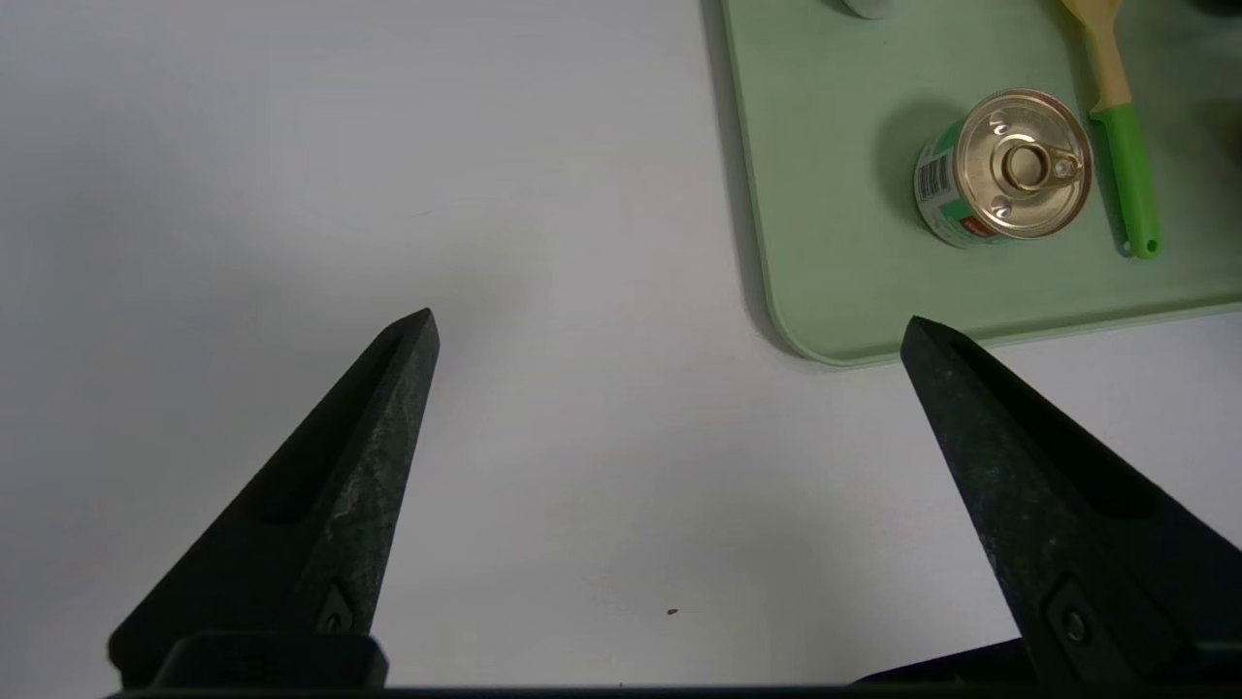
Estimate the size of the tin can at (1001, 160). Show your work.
True size ≈ 6.3 cm
Edges: (995, 93), (1009, 237)
Size in the image = √((1009 - 995)² + (237 - 93)²) = 145 px
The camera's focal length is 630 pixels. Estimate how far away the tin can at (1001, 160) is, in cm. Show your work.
Depth = focal length × true size / size in the image = 630 × 6.3 / 145 = 27.4 cm
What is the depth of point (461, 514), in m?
0.263
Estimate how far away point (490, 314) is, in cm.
26.9
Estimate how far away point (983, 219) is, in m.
0.265
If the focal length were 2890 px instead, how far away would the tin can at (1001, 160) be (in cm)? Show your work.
Depth = focal length × true size / size in the image = 2890 × 6.3 / 145 = 125.6 cm
